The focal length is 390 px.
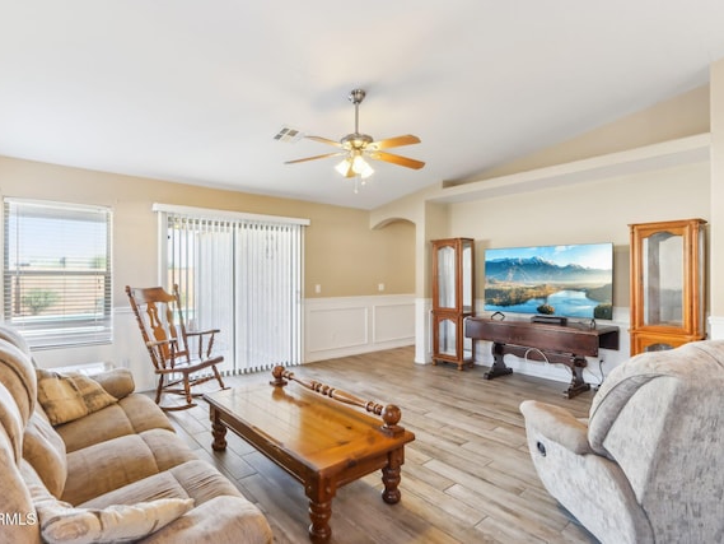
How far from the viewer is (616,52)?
10.4 feet

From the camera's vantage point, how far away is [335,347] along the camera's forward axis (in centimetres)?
608

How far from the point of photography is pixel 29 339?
12.1 feet

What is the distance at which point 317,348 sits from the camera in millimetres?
5873

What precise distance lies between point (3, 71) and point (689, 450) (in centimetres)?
423

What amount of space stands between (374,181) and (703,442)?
4373mm

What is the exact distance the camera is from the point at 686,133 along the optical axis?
13.1 feet

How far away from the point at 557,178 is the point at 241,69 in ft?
12.0

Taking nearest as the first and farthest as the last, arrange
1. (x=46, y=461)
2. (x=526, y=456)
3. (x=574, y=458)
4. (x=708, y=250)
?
1. (x=46, y=461)
2. (x=574, y=458)
3. (x=526, y=456)
4. (x=708, y=250)

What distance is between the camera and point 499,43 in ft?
9.51

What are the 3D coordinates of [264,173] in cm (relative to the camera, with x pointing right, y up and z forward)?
(-117, 116, 459)

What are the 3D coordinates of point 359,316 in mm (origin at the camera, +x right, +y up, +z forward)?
(-51, -728, 6384)

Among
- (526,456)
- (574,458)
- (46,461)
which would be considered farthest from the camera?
(526,456)

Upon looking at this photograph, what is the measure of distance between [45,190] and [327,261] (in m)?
3.48

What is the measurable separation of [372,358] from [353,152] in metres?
3.79

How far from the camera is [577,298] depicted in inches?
180

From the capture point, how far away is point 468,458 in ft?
9.24

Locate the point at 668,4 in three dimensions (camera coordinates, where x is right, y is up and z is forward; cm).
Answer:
(208, 182, 272)

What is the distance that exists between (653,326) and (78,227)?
587 centimetres

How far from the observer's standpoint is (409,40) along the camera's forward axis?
8.86ft

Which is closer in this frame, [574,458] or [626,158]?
[574,458]

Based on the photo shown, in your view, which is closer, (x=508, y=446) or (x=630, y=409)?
(x=630, y=409)

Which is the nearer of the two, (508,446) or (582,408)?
(508,446)
